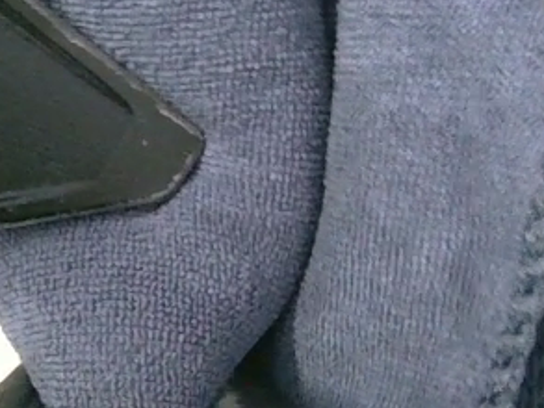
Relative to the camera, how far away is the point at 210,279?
0.104m

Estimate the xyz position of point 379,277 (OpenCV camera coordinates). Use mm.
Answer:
(14, 10, 102)

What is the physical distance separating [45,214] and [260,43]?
3.8 centimetres

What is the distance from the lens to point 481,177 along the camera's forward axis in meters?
0.096

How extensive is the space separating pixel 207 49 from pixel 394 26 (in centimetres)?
2.5

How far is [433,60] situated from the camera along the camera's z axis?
9.8 cm

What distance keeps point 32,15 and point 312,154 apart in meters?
0.043

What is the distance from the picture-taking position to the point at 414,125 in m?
0.099

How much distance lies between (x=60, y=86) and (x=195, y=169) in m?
0.022

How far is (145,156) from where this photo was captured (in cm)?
10.2

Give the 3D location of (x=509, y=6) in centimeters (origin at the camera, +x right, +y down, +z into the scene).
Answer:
(2.8, -2.3, 9.3)

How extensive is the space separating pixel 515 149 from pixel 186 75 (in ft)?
0.143

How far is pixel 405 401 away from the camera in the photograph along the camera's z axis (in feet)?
0.330

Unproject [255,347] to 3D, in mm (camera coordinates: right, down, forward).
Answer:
(-3, 24, 119)

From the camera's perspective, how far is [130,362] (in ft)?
0.330

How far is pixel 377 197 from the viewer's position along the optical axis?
101 mm

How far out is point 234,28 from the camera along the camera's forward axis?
0.336 ft

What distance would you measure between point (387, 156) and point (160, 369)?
43mm
